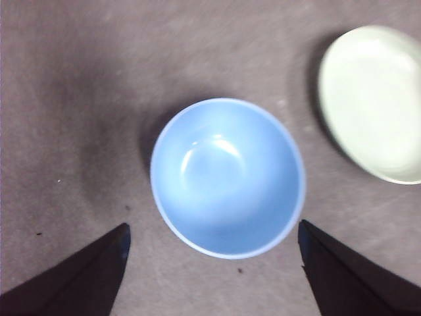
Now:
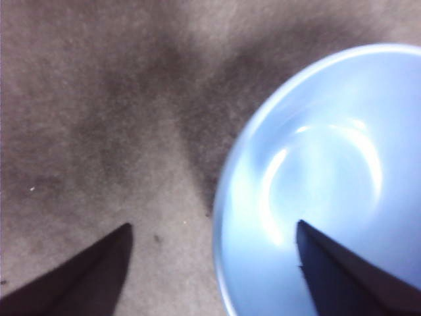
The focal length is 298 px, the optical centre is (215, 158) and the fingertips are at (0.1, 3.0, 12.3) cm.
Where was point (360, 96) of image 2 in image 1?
[224, 125]
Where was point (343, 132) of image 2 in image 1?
[219, 143]
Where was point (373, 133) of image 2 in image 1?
[235, 144]
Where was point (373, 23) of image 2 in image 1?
[236, 94]
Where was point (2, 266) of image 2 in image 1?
[39, 224]
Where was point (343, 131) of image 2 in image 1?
[220, 142]
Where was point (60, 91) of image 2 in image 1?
[75, 131]
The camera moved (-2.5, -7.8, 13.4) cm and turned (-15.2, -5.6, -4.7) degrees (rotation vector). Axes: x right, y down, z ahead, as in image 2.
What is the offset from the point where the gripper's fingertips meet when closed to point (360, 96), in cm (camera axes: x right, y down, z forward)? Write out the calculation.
In image 1: (224, 125)
Lens distortion: small
Corrected for the turn = (224, 125) rotated by (15.2, 5.6, 4.7) degrees = (261, 42)
Disparity in x = 261 - 360 = -99 px
Pixels from centre = 261 - 215 = 46 px
Depth = (focal length * move right - pixels from centre * move ahead) / disparity = (298 * (-2.5) - 46 * 13.4) / (-99) = (-745 - 616.4) / (-99) = -1361.4 / (-99) = 13.8 cm
Right of the camera = (x - centre x) * depth / focal length = (360 - 215) * 13.8 / 298 = 6.7 cm
Down from the camera = (y - centre y) * depth / focal length = (96 - 158) * 13.8 / 298 = -2.9 cm
From the fingertips = (right, down, depth) - fingertips = (6.7, -2.9, 13.8) - (0.1, 3.0, 12.3) = (6.6, -5.9, 1.5) cm
Would closing now pinch that exact spot? no
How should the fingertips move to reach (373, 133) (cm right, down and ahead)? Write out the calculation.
In image 1: (235, 144)
Lens distortion: small
Corrected for the turn = (235, 144) rotated by (15.2, 5.6, 4.7) degrees = (271, 64)
Disparity in x = 271 - 373 = -102 px
Pixels from centre = 271 - 215 = 56 px
Depth = (focal length * move right - pixels from centre * move ahead) / disparity = (298 * (-2.5) - 56 * 13.4) / (-102) = (-745 - 750.4) / (-102) = -1495.4 / (-102) = 14.7 cm
Right of the camera = (x - centre x) * depth / focal length = (373 - 215) * 14.7 / 298 = 7.8 cm
Down from the camera = (y - centre y) * depth / focal length = (133 - 158) * 14.7 / 298 = -1.2 cm
From the fingertips = (right, down, depth) - fingertips = (7.8, -1.2, 14.7) - (0.1, 3.0, 12.3) = (7.7, -4.2, 2.4) cm
Would closing now pinch that exact spot? no
